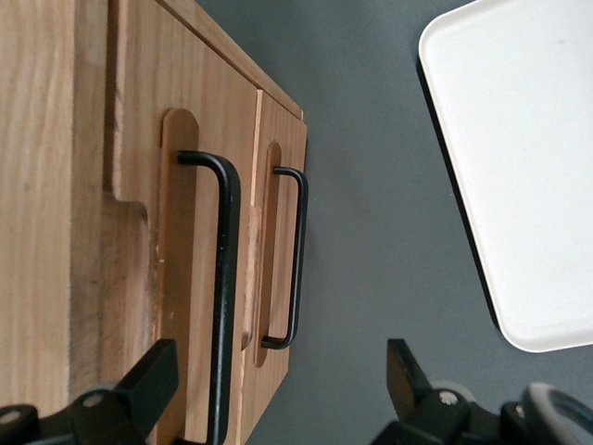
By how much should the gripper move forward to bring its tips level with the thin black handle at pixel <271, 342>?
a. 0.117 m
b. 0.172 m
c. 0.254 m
b. 0.172 m
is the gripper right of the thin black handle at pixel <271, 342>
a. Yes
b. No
a. Yes
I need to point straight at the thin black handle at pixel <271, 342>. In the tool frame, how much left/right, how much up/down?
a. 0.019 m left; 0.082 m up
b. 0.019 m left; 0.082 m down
b. 0.019 m left; 0.082 m down
